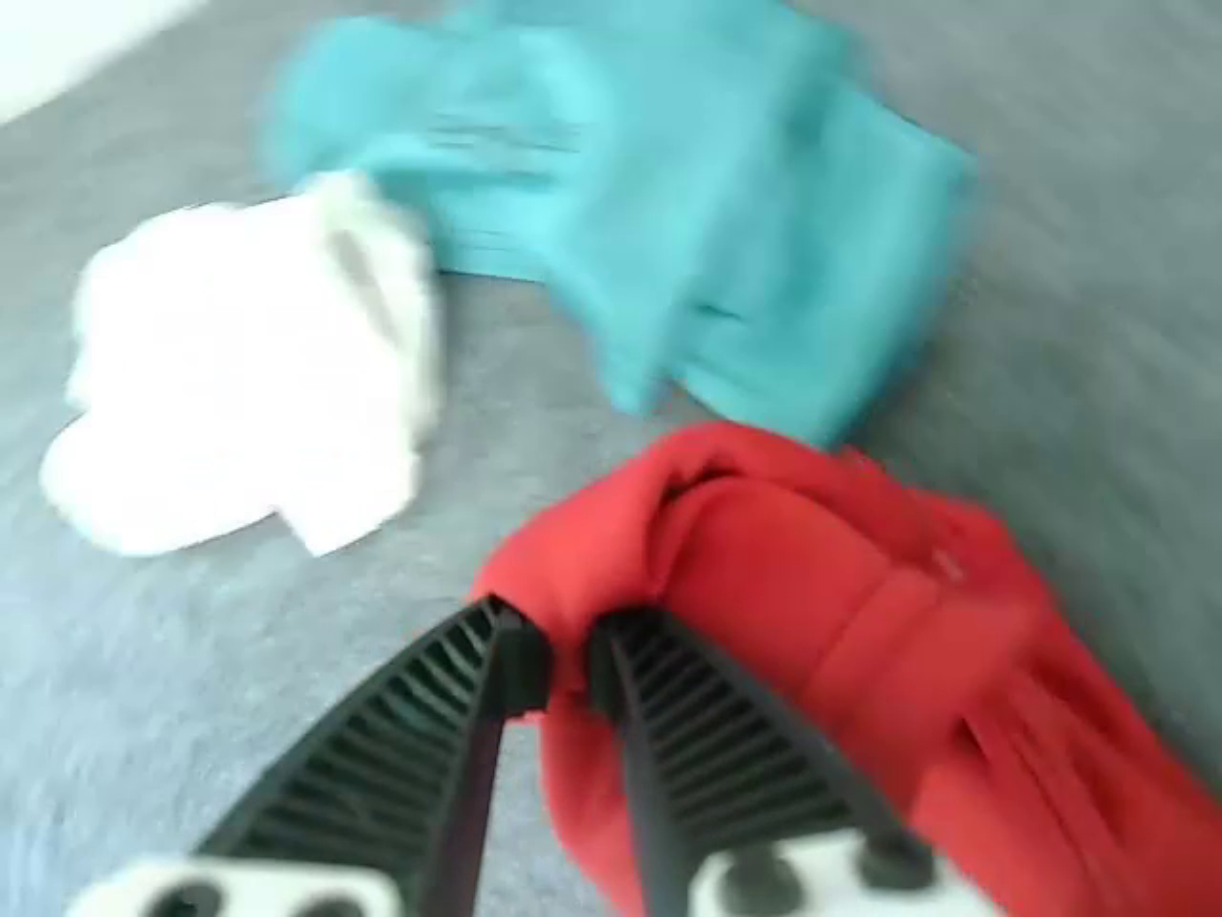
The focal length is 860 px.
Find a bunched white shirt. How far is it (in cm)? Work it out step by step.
Location: (251, 383)
Edge pixels: (242, 207), (242, 526)
Apparent size = 526 - 207 = 319 px
True size ≈ 12.3 cm
Depth = focal length * true size / apparent size = 860 * 12.3 / 319 = 33.2 cm
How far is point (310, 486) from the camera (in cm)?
32.3
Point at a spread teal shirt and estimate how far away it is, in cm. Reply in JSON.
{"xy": [671, 211], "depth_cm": 27.3}
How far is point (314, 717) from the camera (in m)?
0.322
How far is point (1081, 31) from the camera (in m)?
0.276
